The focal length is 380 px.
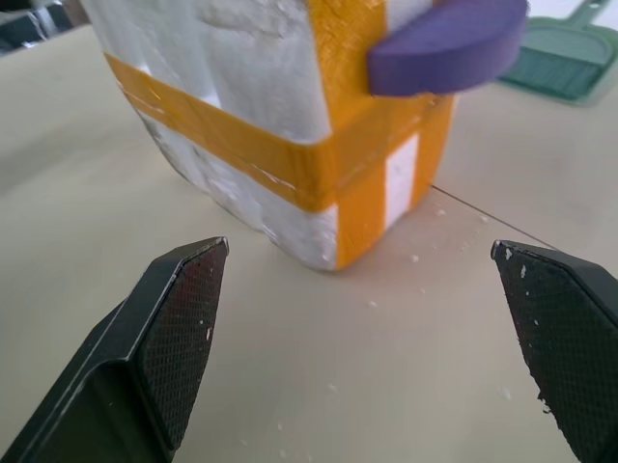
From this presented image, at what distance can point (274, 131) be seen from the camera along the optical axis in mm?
191

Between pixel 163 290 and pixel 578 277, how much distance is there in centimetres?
7.6

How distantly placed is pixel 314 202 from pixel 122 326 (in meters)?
0.163

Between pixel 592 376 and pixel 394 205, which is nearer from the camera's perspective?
pixel 592 376

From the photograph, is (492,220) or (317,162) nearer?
(317,162)

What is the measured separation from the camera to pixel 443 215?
0.327m

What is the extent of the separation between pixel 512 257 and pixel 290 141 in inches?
4.84

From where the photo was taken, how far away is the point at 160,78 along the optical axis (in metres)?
0.249

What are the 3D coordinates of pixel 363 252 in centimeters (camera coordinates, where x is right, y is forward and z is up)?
(4.4, 28.7, -1.6)

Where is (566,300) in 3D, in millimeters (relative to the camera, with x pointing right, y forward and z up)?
(50, 72, -13)

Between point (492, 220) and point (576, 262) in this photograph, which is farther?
point (492, 220)

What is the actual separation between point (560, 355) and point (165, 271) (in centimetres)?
7.8

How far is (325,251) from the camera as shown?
0.261m

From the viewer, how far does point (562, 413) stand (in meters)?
0.072

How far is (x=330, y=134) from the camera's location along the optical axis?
181mm

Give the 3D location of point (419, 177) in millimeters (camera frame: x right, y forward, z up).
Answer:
(88, 293, 42)

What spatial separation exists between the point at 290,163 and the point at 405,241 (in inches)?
5.87

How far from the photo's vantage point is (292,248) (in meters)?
0.292

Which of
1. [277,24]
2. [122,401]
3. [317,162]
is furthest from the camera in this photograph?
[317,162]

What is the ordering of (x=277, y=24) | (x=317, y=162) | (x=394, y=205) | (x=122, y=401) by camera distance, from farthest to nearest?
1. (x=394, y=205)
2. (x=317, y=162)
3. (x=277, y=24)
4. (x=122, y=401)

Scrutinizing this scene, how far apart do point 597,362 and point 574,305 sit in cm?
1.0

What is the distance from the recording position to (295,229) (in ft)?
0.855

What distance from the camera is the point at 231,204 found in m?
0.328
